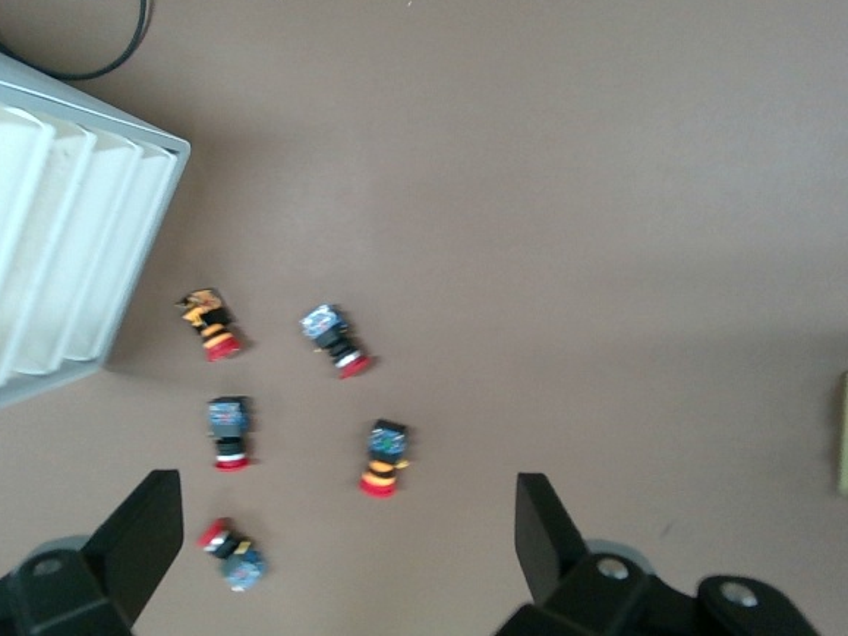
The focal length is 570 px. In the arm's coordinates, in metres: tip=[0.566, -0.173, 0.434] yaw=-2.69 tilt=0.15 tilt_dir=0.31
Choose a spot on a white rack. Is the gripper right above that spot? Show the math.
White rack: at (43, 188)
Spot straight below the gripper: (437, 321)
Offset right in the image ≈ -0.295 m
Offset up in the image ≈ 0.130 m
Image right, in the arm's axes = (cos(yaw), sin(yaw)) = (cos(-2.69), sin(-2.69)) = (-0.900, -0.436)
Image up, in the arm's axes = (-sin(yaw), cos(yaw)) = (0.436, -0.900)
Move = offset right × image right + offset up × image up = -0.295 × (-0.900, -0.436) + 0.130 × (0.436, -0.900) = (0.322, 0.012) m
Target = tip + move = (0.566, -0.173) + (0.322, 0.012) = (0.888, -0.161) m
Distance to move = √(0.322² + 0.012²) = 0.322 m
Lined up (within 0.02 m)? 0.322 ≥ 0.02, so no
